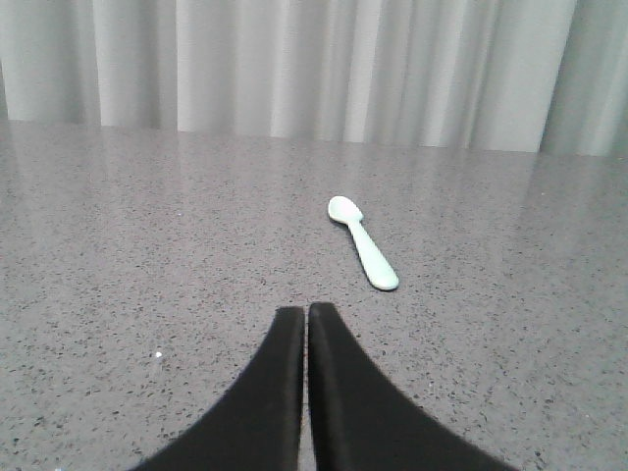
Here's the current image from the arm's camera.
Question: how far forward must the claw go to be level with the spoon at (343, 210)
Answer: That'd be 33.2 cm.

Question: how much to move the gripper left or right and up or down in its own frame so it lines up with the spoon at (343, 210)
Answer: Move the gripper 4.4 cm to the right and 9.5 cm down.

